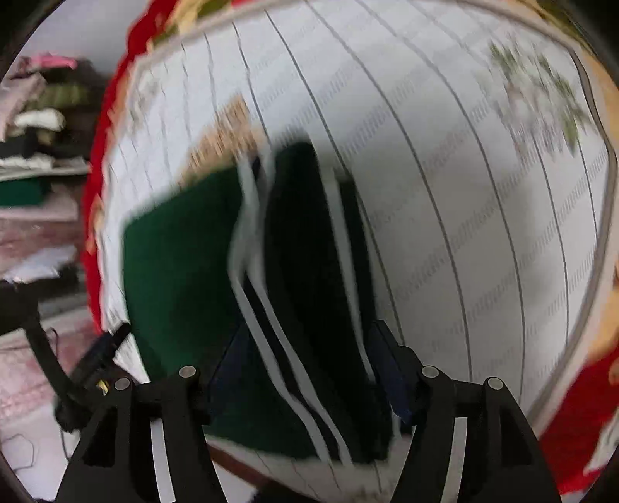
Q: Which object, pixel <170, 442> or pixel <166, 200>, has more distance to the camera?
A: Pixel <166, 200> is further away.
Q: need distance pixel <166, 200> to pixel <170, 442>
Report lengths in centimeters.
A: Approximately 20cm.
